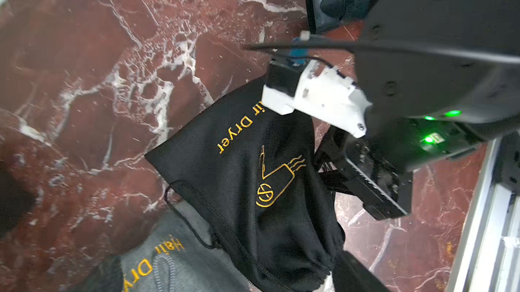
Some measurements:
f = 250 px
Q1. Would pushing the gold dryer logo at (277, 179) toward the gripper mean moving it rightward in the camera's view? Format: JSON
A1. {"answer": "no"}

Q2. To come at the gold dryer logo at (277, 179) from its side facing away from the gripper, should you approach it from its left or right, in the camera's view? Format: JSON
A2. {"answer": "right"}

